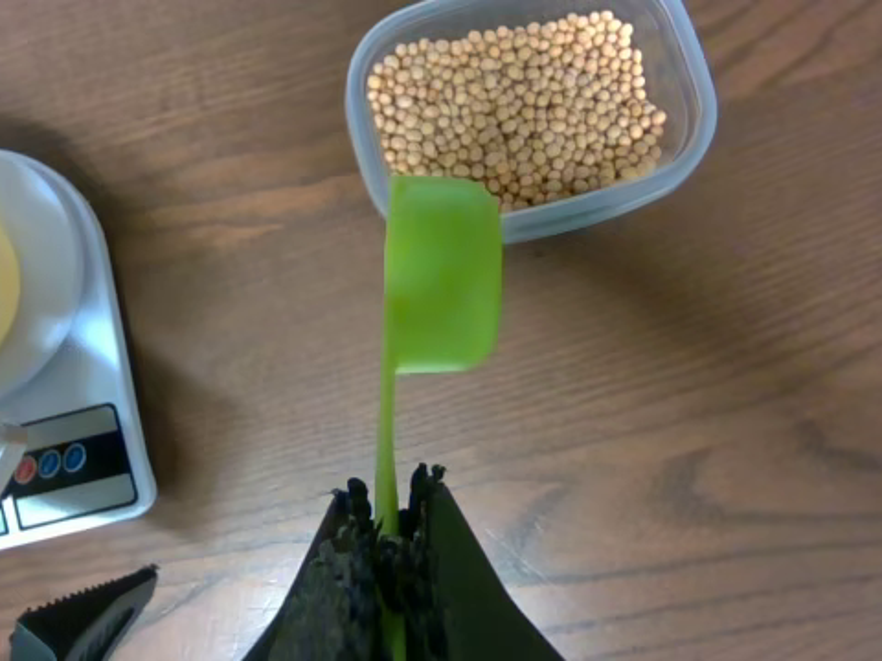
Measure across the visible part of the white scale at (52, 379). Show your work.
Real size ~ 20.4 cm
Opposite edges: (36, 541), (38, 163)
Size in the image = sqrt((38 - 36)**2 + (541 - 163)**2) = 378 px
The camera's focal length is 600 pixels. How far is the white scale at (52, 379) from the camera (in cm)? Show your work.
Depth = focal length * real size / size in the image = 600 * 20.4 / 378 = 32.4 cm
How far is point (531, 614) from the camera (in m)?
0.31
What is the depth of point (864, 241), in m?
0.32
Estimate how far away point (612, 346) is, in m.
0.32
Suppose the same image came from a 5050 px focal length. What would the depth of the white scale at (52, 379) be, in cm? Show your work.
Depth = focal length * real size / size in the image = 5050 * 20.4 / 378 = 272.5 cm
